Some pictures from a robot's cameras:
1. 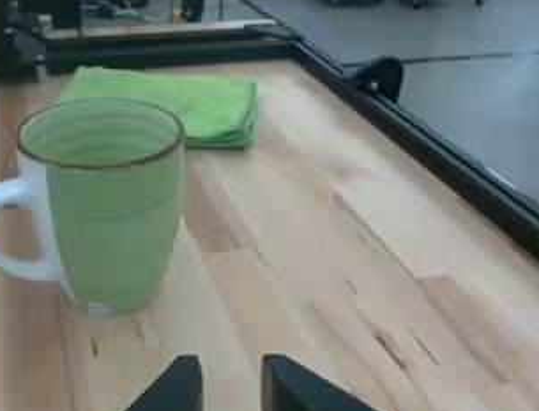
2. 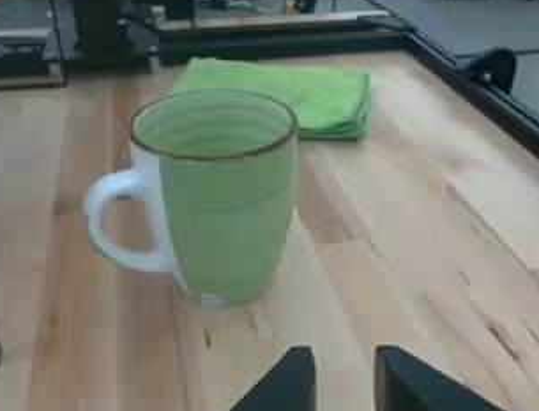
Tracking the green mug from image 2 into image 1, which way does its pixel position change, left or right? left
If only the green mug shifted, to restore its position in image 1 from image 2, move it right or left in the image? left
